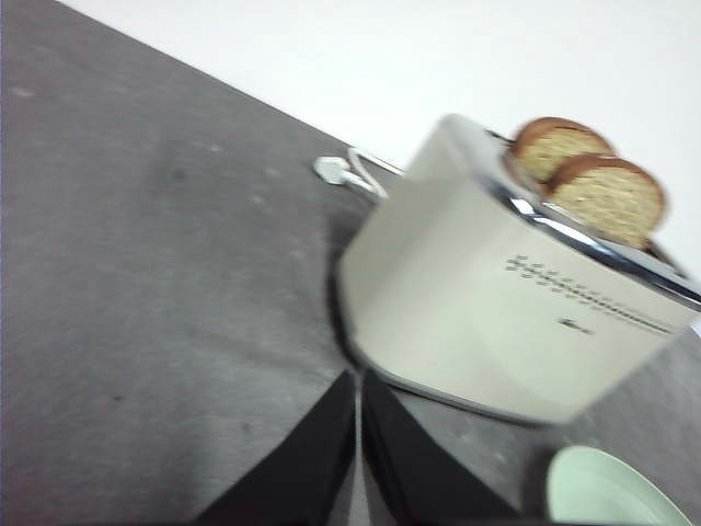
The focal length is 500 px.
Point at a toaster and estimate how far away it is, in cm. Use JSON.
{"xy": [487, 304], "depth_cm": 33.4}
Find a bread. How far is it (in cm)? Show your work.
Location: (549, 139)
Opposite edges: (518, 159), (590, 130)
Size in the image = √((590 - 518)² + (159 - 130)²) = 78 px
Physical size ≈ 6.0 cm
Depth = focal length · physical size / size in the image = 500 · 6.0 / 78 = 38.5 cm
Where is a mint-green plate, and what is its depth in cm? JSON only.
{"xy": [593, 487], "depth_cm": 43.7}
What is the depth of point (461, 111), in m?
0.79
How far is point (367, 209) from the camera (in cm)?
63.3
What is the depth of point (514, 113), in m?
0.80
